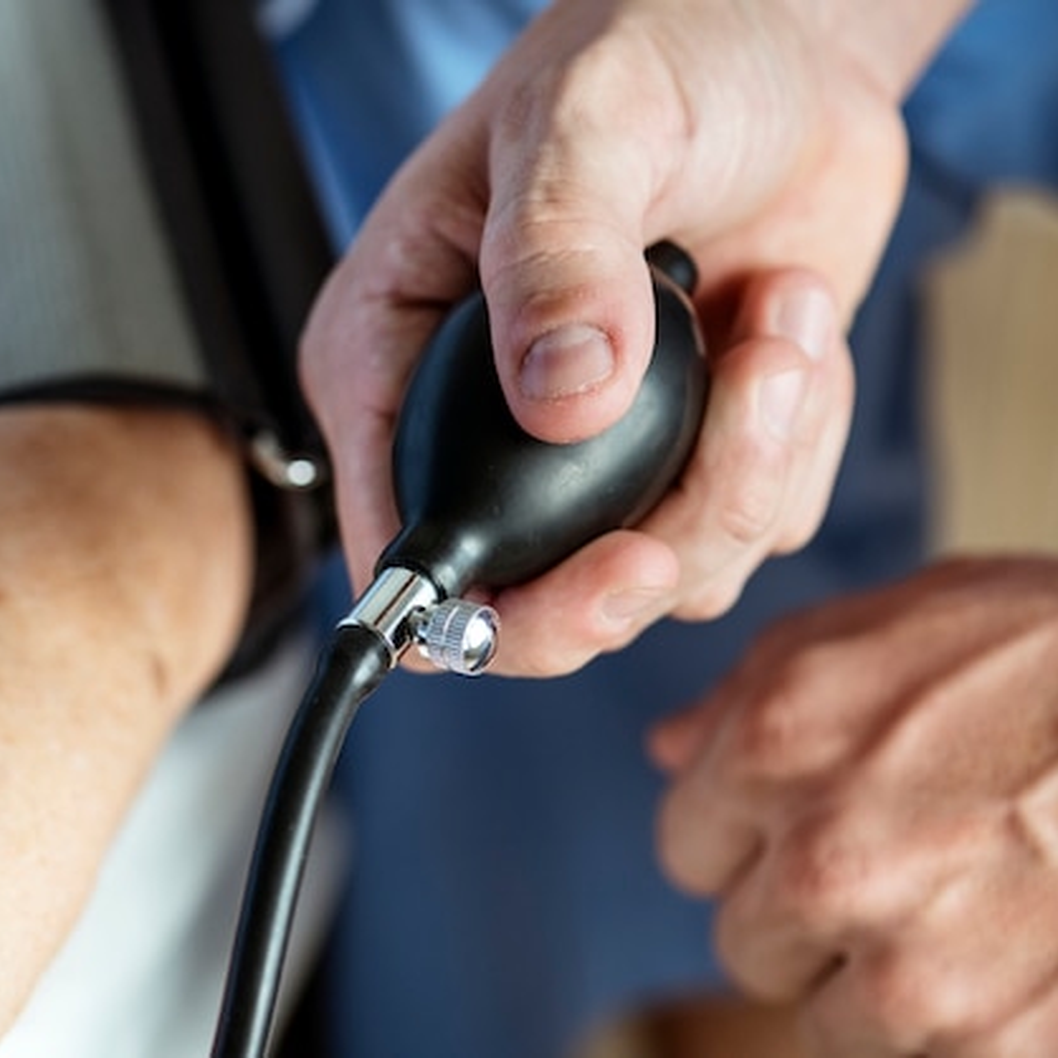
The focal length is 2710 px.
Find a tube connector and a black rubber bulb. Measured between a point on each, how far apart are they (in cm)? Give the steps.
Tube connector: pixel (426, 621), depth ≈ 49.4 cm
Black rubber bulb: pixel (525, 477), depth ≈ 51.1 cm
Gap across the image ≈ 3.3 cm
Depth gap = 51.1 - 49.4 = 1.7 cm
Distance = √(gap across the image² + depth gap²) = √(3.3² + 1.7²) = 3.7 cm
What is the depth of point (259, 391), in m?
0.62
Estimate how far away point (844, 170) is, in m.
0.65
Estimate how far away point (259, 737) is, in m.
0.69
